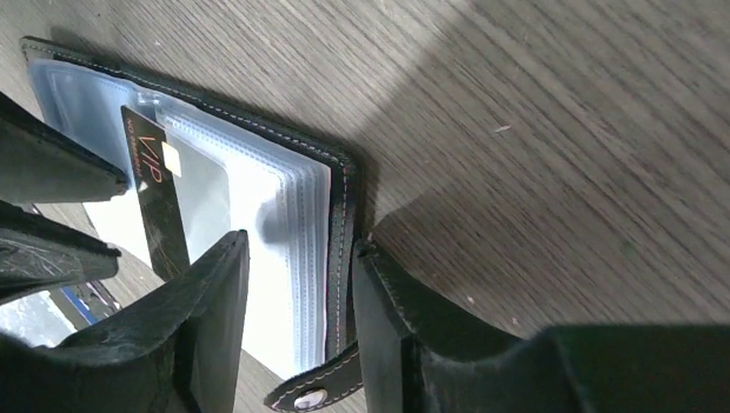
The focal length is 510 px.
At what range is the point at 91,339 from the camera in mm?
71

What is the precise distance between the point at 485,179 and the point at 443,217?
17mm

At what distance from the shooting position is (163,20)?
147 millimetres

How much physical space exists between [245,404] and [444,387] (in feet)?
0.792

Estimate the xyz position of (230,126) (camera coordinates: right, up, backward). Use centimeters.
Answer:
(-3.9, 2.3, -14.2)

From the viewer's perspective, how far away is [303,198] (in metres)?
0.136

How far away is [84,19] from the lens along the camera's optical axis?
16.9 centimetres

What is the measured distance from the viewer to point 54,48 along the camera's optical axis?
184 mm

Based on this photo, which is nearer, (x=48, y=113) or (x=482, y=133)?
(x=482, y=133)

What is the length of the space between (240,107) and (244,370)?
14.7cm

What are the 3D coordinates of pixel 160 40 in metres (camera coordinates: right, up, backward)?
(-0.064, 0.052, -0.152)

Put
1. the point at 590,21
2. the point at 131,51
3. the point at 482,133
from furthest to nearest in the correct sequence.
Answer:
1. the point at 131,51
2. the point at 482,133
3. the point at 590,21

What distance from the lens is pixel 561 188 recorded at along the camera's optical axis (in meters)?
0.109

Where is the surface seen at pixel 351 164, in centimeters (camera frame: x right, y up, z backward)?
(-0.4, 1.1, -13.1)

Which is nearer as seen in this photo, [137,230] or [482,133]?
[482,133]

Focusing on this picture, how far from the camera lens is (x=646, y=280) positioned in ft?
0.360

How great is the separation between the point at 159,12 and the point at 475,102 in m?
0.100

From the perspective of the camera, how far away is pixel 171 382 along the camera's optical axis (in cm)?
6.4

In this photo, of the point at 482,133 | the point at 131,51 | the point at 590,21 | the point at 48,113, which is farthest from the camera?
the point at 48,113

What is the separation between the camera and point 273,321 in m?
0.174

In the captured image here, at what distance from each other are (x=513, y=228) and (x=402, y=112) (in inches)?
1.45

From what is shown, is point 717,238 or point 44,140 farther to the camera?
point 44,140

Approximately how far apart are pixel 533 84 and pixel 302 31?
0.183 ft
